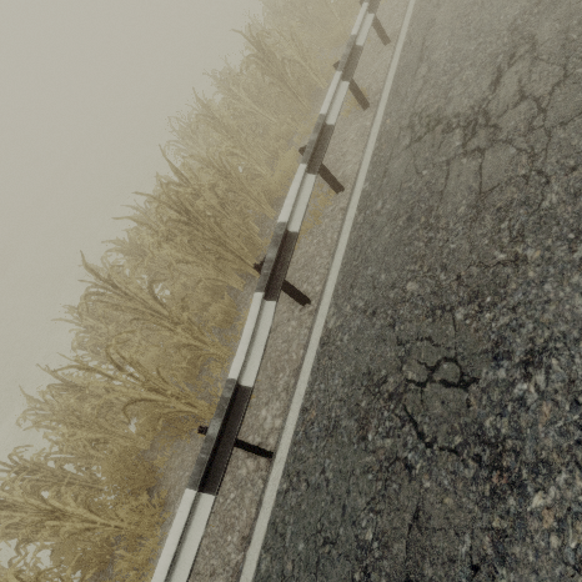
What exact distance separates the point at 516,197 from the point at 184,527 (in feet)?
12.9

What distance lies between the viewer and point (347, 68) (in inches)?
255

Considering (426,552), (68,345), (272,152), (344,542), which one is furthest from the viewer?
(68,345)

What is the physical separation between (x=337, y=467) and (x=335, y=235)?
3231 mm

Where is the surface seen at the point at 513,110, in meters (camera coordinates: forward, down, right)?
(4.09, -1.89, 2.36)

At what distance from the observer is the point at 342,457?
3.32 meters

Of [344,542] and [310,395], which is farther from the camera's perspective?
[310,395]

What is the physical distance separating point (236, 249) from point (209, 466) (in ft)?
11.5

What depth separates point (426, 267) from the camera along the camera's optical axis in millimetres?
3799

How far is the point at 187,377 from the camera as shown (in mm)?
6077

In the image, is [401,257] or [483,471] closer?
[483,471]

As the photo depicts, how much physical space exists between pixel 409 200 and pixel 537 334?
237 cm

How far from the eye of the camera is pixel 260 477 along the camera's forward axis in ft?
13.4

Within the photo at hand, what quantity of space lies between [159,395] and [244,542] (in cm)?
208

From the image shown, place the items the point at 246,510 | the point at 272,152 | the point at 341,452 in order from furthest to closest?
the point at 272,152 → the point at 246,510 → the point at 341,452

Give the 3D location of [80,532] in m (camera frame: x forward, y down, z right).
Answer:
(4.64, 2.74, -2.35)

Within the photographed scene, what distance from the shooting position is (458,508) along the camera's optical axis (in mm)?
2430

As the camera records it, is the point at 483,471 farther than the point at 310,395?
No

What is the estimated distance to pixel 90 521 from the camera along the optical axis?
4826mm

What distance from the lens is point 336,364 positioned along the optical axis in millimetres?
4008

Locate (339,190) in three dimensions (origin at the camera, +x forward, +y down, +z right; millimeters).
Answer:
(6143, -1520, 768)

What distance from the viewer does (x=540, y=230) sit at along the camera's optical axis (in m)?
3.10
